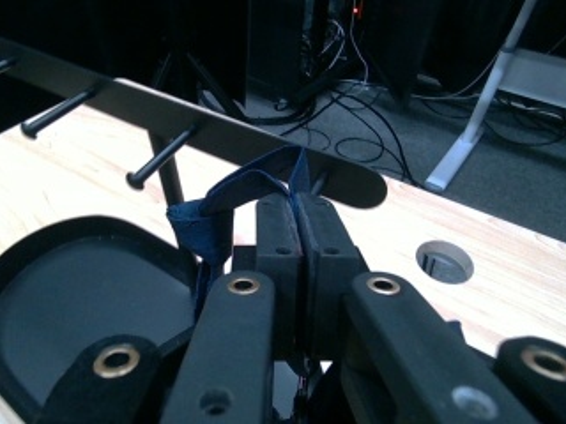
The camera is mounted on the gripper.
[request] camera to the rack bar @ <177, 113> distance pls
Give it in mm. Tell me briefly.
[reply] The distance from the camera to the rack bar @ <177, 113> is 178 mm.
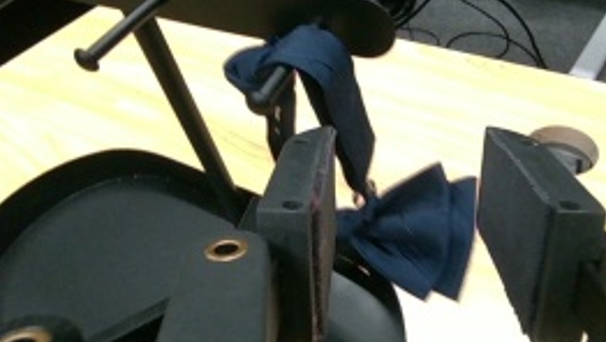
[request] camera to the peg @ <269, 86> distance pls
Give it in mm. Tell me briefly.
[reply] The distance from the camera to the peg @ <269, 86> is 145 mm.
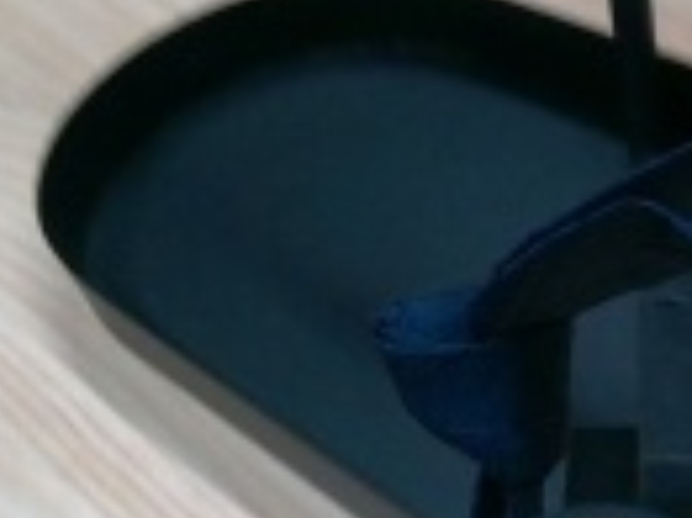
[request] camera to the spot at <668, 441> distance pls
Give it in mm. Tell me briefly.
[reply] The distance from the camera to the spot at <668, 441> is 78 mm.
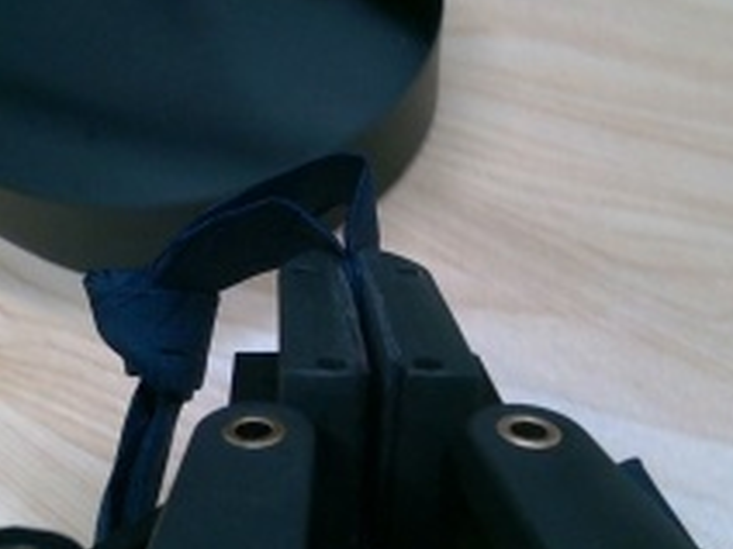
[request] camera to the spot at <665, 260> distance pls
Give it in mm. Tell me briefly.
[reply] The distance from the camera to the spot at <665, 260> is 194 mm.
